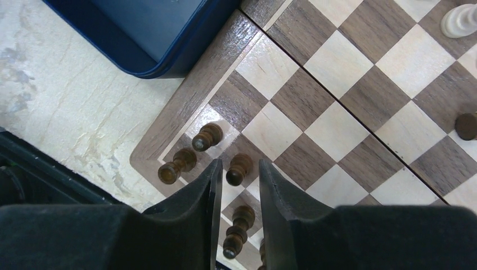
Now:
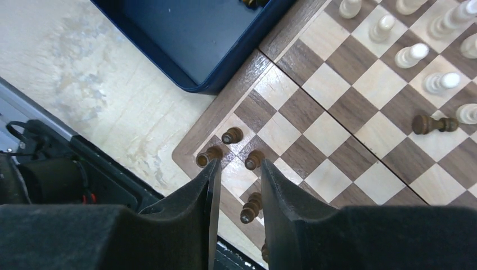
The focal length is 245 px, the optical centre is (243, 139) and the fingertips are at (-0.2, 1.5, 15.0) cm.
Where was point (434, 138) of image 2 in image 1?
out of view
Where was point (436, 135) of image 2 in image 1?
out of view
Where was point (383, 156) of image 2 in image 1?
[412, 161]
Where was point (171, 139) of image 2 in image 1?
[130, 136]
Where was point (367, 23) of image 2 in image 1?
out of view
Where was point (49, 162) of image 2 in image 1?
out of view
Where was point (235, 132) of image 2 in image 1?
[211, 132]
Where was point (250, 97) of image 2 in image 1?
[230, 82]
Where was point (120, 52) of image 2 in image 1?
[44, 16]
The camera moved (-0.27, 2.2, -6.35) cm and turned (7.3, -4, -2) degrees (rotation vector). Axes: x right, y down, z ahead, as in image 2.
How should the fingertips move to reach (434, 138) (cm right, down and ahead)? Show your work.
Same point in image 1: out of view, so can't triangulate
Depth ≈ 19.4 cm
Right of the camera ≈ 15.4 cm
Down from the camera ≈ 0.0 cm
From the fingertips = (right, down, depth) − fingertips = (15.4, 0.0, 19.4) − (-0.2, 1.5, 15.0) = (15.6, -1.5, 4.4) cm
Between the fingers? no
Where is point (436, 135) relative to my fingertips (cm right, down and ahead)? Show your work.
Same point in image 1: out of view, so can't triangulate
Depth ≈ 19.3 cm
Right of the camera ≈ 15.4 cm
Down from the camera ≈ -0.3 cm
From the fingertips = (right, down, depth) − fingertips = (15.4, -0.3, 19.3) − (-0.2, 1.5, 15.0) = (15.6, -1.8, 4.3) cm
Between the fingers? no
